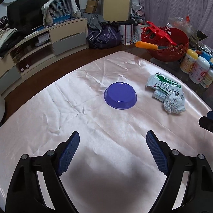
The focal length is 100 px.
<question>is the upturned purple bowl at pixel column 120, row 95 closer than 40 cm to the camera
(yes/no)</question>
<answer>yes</answer>
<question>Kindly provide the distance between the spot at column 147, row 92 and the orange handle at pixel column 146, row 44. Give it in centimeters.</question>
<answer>My estimate is 16.1 cm.</answer>
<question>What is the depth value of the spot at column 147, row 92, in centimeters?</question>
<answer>23.8 cm, roughly.</answer>
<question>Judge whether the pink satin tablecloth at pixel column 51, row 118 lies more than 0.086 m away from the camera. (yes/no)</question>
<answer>yes</answer>
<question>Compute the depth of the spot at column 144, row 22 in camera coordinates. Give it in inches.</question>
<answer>The spot at column 144, row 22 sits about 47.4 in away.</answer>
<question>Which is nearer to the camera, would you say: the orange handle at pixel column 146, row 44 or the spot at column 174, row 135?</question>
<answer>The spot at column 174, row 135 is closest.</answer>
